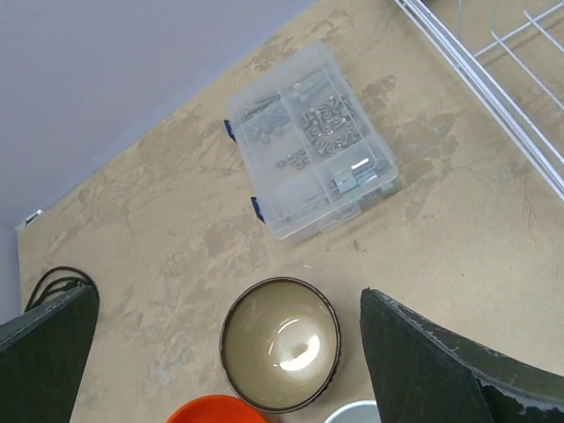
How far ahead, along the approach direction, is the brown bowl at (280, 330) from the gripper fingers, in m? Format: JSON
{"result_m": 0.13}

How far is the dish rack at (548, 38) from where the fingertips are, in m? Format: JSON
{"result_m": 0.44}

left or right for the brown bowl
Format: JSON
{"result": "right"}

